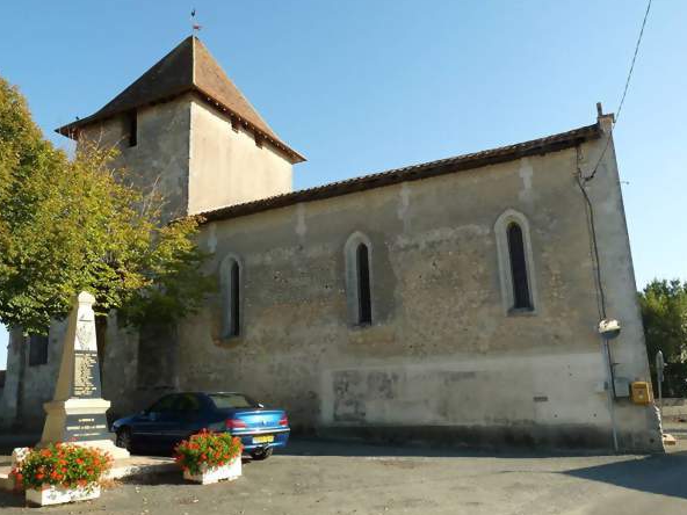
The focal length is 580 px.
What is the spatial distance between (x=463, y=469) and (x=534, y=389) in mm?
3625

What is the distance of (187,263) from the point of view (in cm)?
1730

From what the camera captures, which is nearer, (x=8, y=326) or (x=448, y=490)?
(x=448, y=490)

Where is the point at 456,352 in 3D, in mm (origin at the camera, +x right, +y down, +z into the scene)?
(2762, 2309, 14319)

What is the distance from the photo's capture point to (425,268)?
15130 millimetres

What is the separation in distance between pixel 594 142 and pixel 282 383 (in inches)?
404

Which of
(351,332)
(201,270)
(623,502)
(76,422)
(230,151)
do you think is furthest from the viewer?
(230,151)

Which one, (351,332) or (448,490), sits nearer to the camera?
(448,490)

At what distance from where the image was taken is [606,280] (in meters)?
13.1

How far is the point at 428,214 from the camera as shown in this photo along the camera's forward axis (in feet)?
50.7

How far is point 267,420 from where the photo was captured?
11.0 metres

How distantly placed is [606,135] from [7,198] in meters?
12.8

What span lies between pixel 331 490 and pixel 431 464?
3.18 m

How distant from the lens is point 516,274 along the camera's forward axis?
14313 millimetres

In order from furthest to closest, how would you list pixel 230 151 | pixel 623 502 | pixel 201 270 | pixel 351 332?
pixel 230 151 > pixel 201 270 > pixel 351 332 > pixel 623 502

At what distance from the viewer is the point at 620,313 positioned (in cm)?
1284

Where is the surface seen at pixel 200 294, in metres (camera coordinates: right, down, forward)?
(-4.19, 1.07, 17.02)

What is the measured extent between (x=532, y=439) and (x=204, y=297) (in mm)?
10380

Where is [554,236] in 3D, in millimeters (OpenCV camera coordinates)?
(4959, -507, 13837)

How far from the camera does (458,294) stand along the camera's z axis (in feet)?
47.8

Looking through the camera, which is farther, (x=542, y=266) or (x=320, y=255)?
(x=320, y=255)

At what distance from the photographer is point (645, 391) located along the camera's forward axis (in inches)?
479

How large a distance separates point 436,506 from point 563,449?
6450mm
